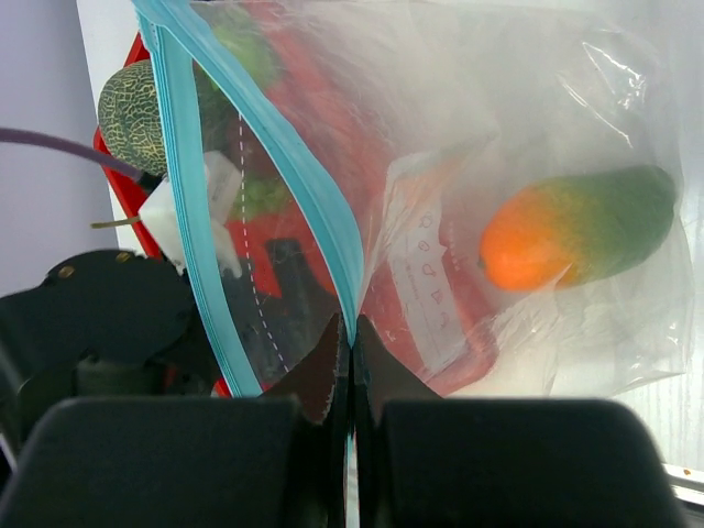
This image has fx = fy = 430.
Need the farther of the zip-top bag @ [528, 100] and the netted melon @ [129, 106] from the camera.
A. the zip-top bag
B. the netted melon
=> B.
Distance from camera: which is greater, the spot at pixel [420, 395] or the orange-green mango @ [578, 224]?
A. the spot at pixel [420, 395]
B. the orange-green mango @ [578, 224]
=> B.
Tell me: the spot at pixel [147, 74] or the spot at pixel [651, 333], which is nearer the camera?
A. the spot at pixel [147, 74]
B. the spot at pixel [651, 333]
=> B.
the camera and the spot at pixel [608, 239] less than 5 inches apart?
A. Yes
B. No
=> B.
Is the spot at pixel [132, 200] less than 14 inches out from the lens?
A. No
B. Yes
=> A.
